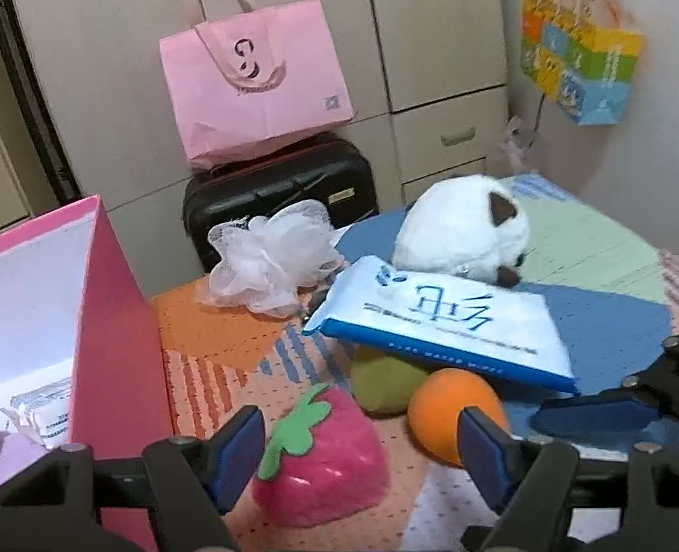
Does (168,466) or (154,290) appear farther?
(154,290)

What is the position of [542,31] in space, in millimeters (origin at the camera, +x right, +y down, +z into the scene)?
(393, -488, 838)

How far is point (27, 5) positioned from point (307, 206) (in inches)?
32.70

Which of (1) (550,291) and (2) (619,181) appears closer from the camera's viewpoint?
(1) (550,291)

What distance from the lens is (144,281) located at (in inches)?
42.49

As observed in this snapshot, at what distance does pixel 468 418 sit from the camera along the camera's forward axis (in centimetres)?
13.2

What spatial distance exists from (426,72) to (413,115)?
110 millimetres

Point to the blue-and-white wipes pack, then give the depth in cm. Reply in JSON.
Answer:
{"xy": [452, 329], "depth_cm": 22.6}

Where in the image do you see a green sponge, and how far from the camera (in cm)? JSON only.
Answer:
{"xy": [384, 386], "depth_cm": 23.3}

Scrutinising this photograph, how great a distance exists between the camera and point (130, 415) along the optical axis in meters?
0.193

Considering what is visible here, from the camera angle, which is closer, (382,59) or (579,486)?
(579,486)

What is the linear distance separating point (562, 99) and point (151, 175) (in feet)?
2.735

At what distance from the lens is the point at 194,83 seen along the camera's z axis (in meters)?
0.825

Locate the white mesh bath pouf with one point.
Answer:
[270, 263]

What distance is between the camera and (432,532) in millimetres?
190

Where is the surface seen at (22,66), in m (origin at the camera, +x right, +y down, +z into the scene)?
(-0.641, -0.429, 0.790)

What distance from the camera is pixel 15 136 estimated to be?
95.2 centimetres

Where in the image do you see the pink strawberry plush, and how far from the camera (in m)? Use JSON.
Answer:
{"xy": [323, 467], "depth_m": 0.192}

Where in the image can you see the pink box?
(110,315)

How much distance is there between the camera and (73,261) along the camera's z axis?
0.290 meters

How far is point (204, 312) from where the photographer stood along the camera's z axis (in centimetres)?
34.8

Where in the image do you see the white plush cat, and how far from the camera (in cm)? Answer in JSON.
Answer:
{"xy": [465, 229], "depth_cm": 27.2}

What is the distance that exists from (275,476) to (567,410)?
0.132 meters
